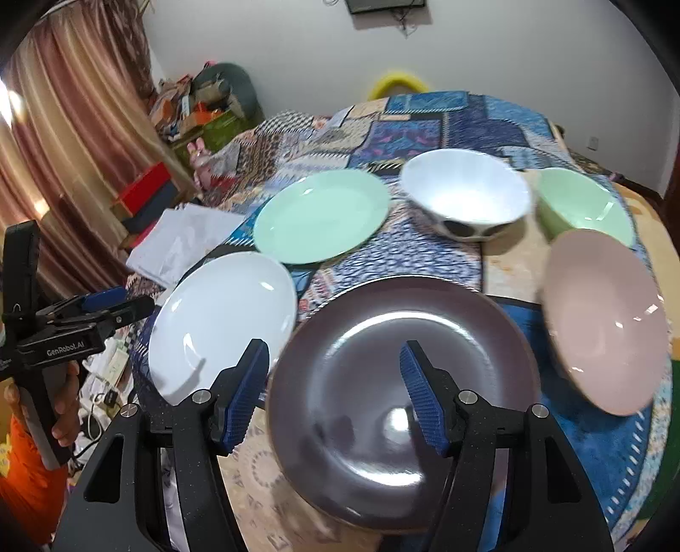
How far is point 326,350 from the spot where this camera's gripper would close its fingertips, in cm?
7.6

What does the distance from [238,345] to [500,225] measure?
0.27m

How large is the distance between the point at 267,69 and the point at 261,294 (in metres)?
1.67

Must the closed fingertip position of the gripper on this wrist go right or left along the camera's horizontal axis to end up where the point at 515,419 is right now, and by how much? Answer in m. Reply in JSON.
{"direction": "right", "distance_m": 0.060}

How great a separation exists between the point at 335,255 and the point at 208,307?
161mm

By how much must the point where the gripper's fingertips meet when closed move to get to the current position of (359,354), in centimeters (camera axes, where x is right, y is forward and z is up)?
(2.0, 6.7, -1.9)

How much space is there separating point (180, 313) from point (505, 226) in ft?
1.22

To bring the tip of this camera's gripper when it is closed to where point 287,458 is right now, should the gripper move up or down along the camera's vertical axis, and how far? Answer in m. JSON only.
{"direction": "down", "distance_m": 0.081}

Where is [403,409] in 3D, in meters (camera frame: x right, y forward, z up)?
(0.050, 0.164, -0.089)

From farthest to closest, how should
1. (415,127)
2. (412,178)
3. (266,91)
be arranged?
1. (266,91)
2. (415,127)
3. (412,178)

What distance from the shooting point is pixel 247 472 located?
15.7cm

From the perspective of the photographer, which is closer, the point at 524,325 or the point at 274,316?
the point at 524,325

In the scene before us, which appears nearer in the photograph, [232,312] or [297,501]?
[297,501]

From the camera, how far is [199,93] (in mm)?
1240

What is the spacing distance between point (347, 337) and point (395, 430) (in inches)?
3.25

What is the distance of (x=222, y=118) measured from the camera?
1271mm

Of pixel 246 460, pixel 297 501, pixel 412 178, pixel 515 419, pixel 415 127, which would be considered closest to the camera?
pixel 515 419

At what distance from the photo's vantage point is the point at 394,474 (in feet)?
0.43

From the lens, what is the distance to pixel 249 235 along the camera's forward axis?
36.1cm

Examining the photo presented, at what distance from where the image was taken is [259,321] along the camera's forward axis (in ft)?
0.82

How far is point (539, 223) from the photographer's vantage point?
23.1cm

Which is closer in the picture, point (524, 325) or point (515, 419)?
point (515, 419)

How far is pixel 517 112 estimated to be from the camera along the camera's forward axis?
0.46 m

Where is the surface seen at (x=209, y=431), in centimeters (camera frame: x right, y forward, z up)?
(-3.7, 6.4, -4.5)

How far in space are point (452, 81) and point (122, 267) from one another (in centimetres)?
222.9

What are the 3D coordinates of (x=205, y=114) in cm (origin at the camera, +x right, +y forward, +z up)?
(-75.4, 119.6, 99.6)

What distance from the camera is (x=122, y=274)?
4.221 ft
